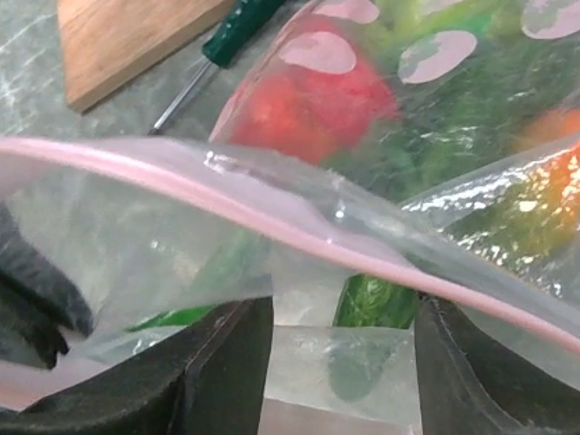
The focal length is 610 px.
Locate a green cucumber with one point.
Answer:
(372, 302)

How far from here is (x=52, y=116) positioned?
0.537 meters

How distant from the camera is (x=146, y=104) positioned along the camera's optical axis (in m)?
0.478

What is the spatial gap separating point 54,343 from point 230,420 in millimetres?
31

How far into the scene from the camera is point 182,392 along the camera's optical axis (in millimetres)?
82

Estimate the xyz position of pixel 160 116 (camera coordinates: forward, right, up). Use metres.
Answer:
(0.464, -0.095, 0.076)

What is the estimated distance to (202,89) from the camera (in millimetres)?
452

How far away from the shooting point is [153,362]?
0.311 feet

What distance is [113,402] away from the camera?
7.6cm

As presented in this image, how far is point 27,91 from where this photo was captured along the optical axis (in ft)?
1.865

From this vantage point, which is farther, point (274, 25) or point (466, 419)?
point (274, 25)

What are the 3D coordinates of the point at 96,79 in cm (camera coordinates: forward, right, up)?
(49.8, -15.1, 10.9)

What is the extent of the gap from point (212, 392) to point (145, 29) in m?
0.444

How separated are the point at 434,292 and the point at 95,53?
1.503 feet

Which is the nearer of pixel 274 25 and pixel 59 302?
pixel 59 302

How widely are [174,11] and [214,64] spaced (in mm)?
61

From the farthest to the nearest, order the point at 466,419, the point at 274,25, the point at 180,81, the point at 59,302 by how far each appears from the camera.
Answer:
the point at 180,81 → the point at 274,25 → the point at 59,302 → the point at 466,419

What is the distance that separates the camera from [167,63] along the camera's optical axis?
1.582 feet

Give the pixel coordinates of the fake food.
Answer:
[419,121]
